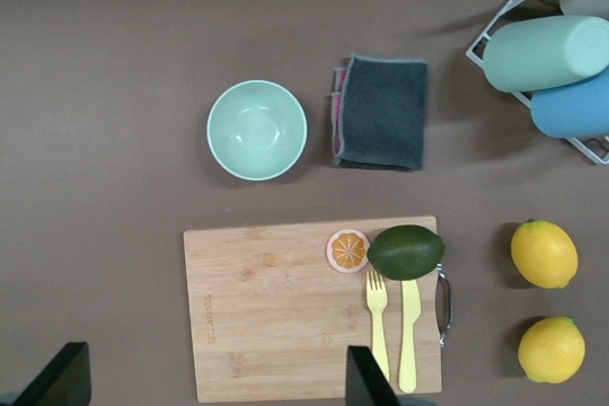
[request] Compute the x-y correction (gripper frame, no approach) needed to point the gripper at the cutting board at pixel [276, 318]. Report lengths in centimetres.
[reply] 4.9cm to the right and 14.9cm down
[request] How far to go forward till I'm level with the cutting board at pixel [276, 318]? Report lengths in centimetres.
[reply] 40.1cm
